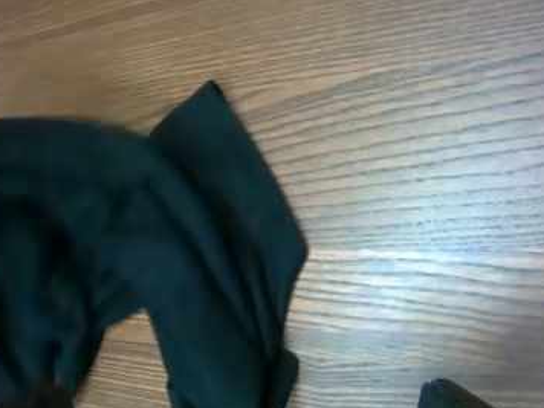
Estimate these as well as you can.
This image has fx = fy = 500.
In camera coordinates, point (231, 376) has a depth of 33.4 cm.
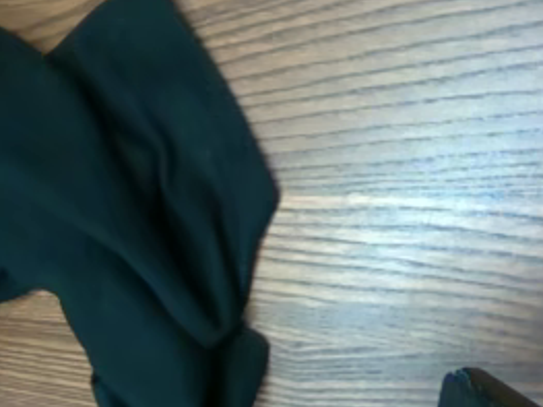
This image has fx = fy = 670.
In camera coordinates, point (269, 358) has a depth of 34.8 cm.
